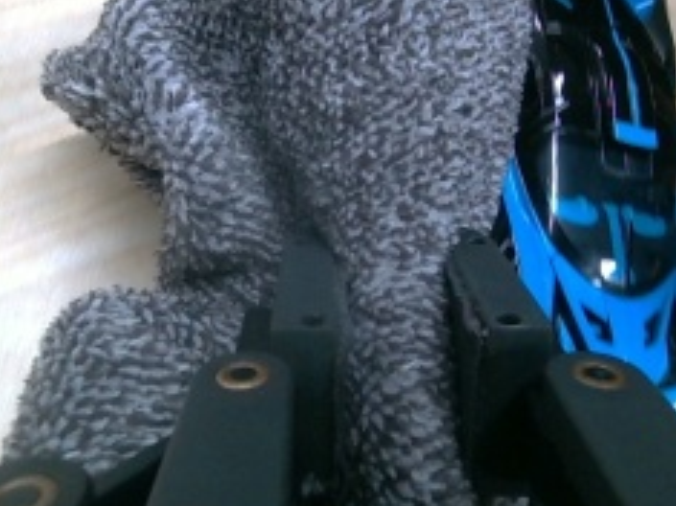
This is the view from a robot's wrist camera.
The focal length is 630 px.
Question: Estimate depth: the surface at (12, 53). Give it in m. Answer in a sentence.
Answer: The distance from the camera to the surface at (12, 53) is 0.126 metres.

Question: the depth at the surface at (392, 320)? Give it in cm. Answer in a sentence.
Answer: Relative to the camera, the surface at (392, 320) sits at a depth of 7.4 centimetres.

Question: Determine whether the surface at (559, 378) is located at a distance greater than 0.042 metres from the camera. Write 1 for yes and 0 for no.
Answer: 1

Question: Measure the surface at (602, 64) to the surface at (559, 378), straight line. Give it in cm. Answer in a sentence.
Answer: The vector from the surface at (602, 64) to the surface at (559, 378) has a length of 10.3 centimetres.

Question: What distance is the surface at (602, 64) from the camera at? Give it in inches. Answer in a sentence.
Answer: Relative to the camera, the surface at (602, 64) sits at a depth of 5.6 inches.

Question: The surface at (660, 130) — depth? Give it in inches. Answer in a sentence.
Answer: Relative to the camera, the surface at (660, 130) sits at a depth of 5.5 inches.

